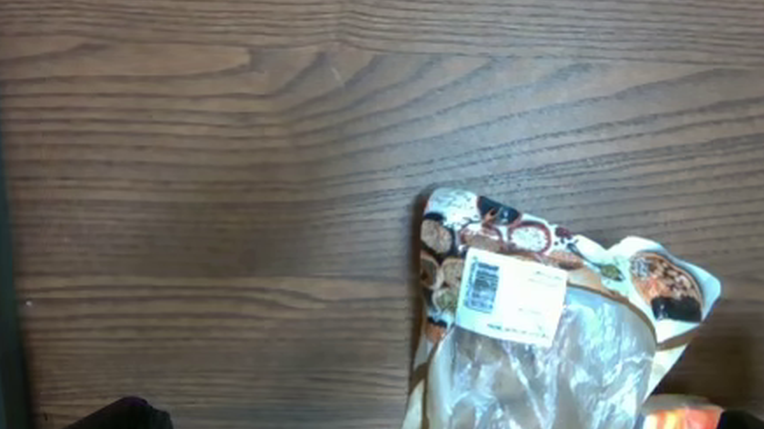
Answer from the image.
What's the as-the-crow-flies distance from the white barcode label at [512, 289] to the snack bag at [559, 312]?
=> 1.0 inches
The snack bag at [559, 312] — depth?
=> Looks like 10.7 inches.
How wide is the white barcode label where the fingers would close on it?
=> About 1.8 inches across.
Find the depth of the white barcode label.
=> It's about 10.6 inches away.
